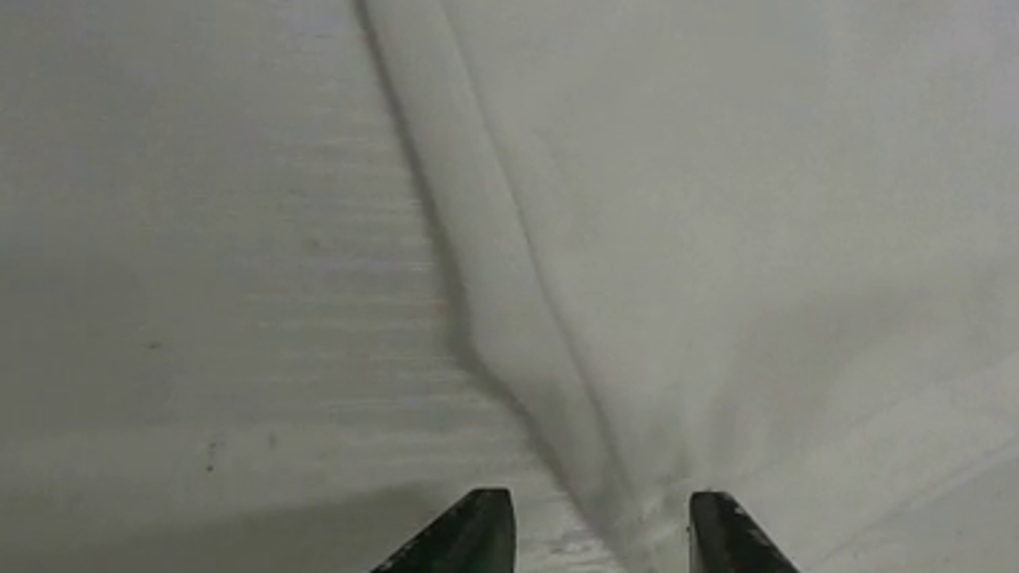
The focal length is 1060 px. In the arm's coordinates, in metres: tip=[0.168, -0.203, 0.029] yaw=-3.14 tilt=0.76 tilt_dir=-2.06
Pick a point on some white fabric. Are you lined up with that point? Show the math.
White fabric: pixel (885, 98)
Where the gripper would land if lowered vertically: (540, 471)
Error right in the picture ≈ 0.061 m
Error up in the picture ≈ 0.059 m
Picture right, in the arm's axes = (cos(yaw), sin(yaw)) = (cos(-3.14), sin(-3.14)) = (-1.000, -0.002)
Picture up, in the arm's axes = (-sin(yaw), cos(yaw)) = (0.002, -1.000)
Move = error right · picture right + error up · picture up = 0.061 · (-1.000, -0.002) + 0.059 · (0.002, -1.000) = (-0.061, -0.059) m
New position = tip + move = (0.168, -0.203) + (-0.061, -0.059) = (0.107, -0.262) m
Distance to move = √((-0.061)² + (-0.059)²) = 0.085 m
Lined up (within 0.02 m)? 0.085 ≥ 0.02, so no
